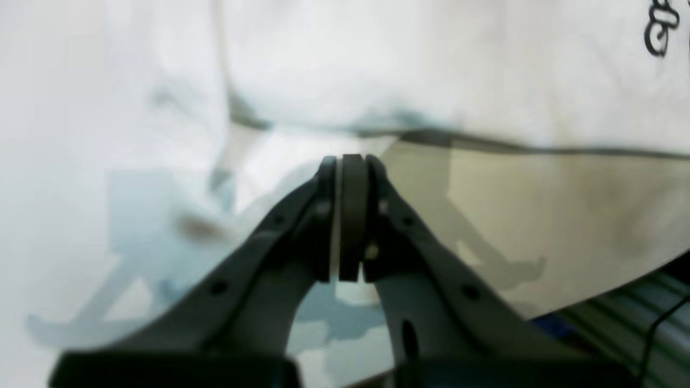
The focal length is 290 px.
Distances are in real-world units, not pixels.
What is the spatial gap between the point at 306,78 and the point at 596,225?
0.196m

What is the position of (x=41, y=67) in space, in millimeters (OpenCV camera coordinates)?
(-111, -46, 102)

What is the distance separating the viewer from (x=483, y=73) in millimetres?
138

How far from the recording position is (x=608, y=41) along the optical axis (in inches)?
5.66

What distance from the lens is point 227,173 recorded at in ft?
0.420

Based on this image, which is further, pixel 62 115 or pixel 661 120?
pixel 661 120

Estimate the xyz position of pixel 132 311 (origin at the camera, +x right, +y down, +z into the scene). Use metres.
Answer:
(-0.104, 0.055, 0.138)

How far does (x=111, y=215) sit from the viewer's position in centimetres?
12.4

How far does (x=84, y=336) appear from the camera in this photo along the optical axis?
13.8cm

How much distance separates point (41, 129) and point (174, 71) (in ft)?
0.175

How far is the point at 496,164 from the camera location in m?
0.160

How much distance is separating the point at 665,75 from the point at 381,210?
0.186 metres

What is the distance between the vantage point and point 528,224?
0.574ft

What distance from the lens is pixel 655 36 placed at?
5.77 inches

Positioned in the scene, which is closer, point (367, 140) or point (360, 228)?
point (360, 228)

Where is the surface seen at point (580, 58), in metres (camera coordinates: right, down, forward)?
(0.115, -0.069, 0.145)

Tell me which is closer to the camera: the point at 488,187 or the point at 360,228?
the point at 360,228

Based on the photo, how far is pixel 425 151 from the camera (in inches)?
5.92

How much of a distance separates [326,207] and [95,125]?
9.9 cm

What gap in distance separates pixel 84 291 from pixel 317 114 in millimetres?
133

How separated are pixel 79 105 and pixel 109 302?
89mm
